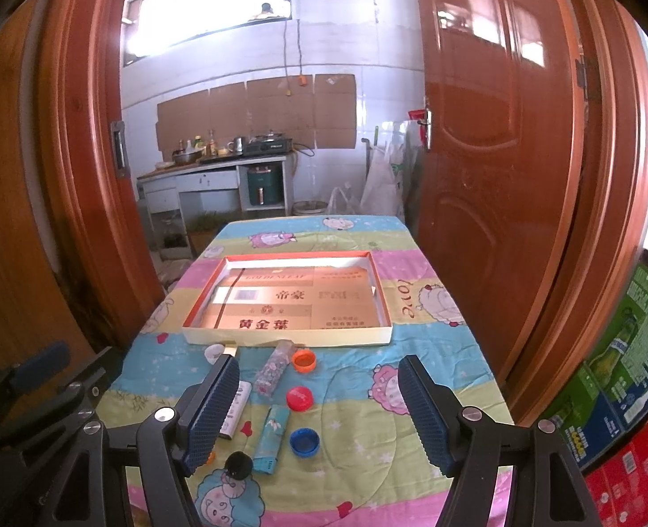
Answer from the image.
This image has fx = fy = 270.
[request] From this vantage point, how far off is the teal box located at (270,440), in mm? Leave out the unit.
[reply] 230
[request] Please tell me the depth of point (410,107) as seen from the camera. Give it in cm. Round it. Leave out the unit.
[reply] 197
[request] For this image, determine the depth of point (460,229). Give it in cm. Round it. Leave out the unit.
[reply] 87
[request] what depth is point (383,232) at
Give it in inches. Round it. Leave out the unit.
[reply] 28
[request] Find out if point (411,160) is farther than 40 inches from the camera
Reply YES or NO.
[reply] YES.
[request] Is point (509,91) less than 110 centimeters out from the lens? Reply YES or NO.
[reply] YES.
